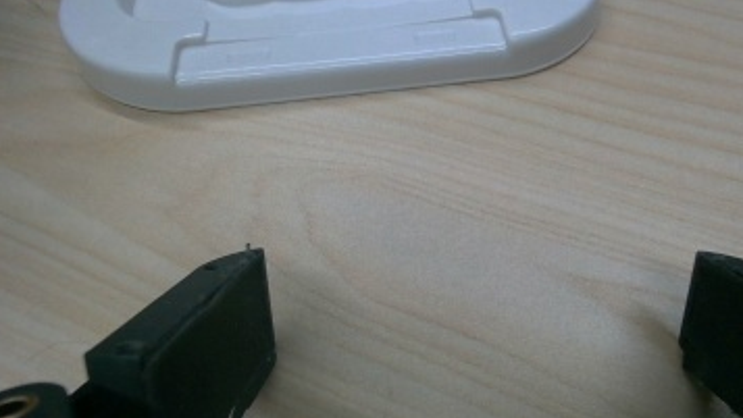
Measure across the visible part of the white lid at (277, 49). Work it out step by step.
True size ~ 14.4 cm
Endpoints: (71, 49), (575, 49)
Size in the image = 575 - 71 = 504 px
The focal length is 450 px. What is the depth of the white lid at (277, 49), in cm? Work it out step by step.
Distance from the camera = focal length * true size / size in the image = 450 * 14.4 / 504 = 12.9 cm
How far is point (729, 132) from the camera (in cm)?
12.6
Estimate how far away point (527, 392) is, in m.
0.094
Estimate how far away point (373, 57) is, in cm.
12.7
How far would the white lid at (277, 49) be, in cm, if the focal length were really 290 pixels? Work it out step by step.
Distance from the camera = focal length * true size / size in the image = 290 * 14.4 / 504 = 8.3 cm
